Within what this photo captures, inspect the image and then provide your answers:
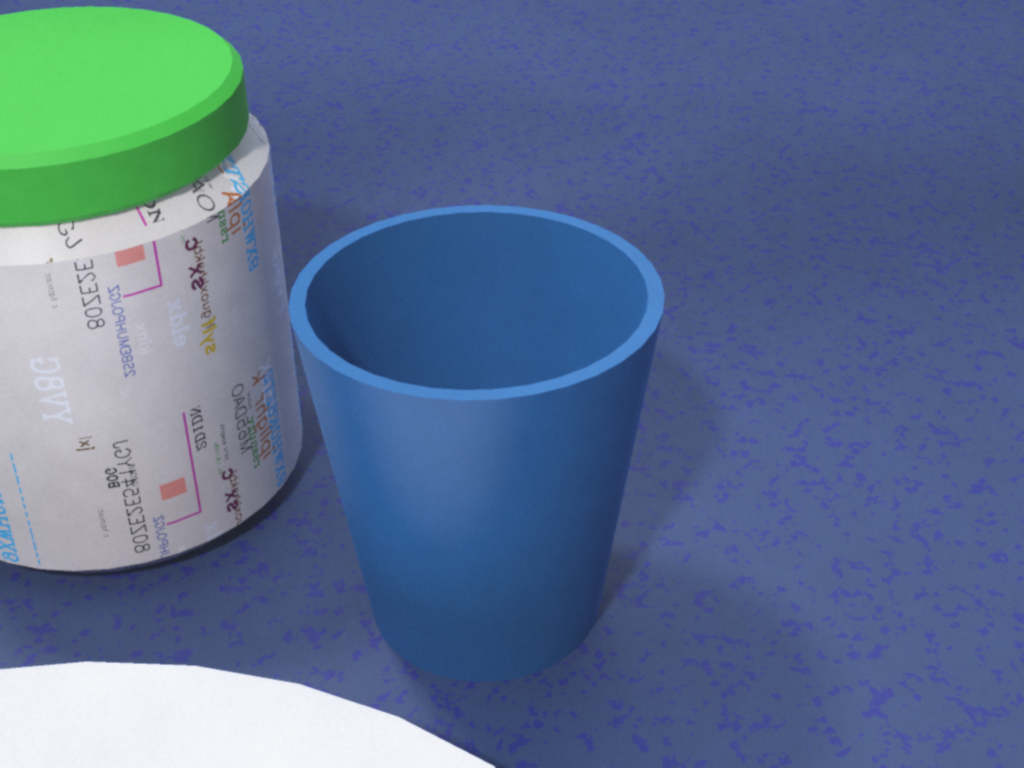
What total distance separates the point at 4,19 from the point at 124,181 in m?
0.075

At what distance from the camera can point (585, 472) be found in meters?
0.264

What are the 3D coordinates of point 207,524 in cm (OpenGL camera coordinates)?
(-6.7, -3.1, -32.0)

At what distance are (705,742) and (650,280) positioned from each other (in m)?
0.090

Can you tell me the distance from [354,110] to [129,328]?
0.257 m

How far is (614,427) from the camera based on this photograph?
0.263 meters

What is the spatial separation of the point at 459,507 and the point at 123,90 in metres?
0.109

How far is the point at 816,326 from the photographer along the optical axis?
40.4 centimetres

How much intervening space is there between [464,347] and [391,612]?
59 mm

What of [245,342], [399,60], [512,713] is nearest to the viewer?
[512,713]

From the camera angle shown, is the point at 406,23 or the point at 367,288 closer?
the point at 367,288

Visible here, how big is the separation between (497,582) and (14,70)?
5.66 inches

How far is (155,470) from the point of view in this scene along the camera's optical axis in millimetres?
306

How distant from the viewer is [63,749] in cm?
26.3

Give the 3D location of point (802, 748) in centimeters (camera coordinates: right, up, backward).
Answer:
(5.6, -7.0, -28.0)

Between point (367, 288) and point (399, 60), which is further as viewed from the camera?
point (399, 60)

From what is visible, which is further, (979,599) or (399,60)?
(399,60)

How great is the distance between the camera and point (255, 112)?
0.527m

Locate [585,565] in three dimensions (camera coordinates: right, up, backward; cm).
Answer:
(1.4, -3.5, -28.4)

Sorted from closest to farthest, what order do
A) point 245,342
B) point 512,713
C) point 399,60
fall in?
1. point 512,713
2. point 245,342
3. point 399,60

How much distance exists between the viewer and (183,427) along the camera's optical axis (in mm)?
304

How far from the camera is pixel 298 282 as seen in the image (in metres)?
0.275

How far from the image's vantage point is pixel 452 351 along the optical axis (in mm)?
310
